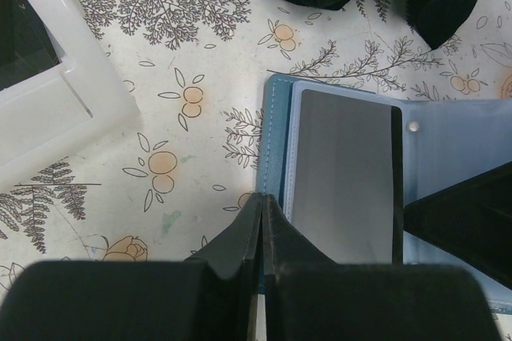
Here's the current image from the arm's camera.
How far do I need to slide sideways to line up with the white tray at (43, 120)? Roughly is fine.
left: 0.07 m

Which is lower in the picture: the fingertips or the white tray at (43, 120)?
the fingertips

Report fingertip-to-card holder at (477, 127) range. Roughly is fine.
0.11 m

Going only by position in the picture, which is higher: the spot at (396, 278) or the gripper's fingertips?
the gripper's fingertips

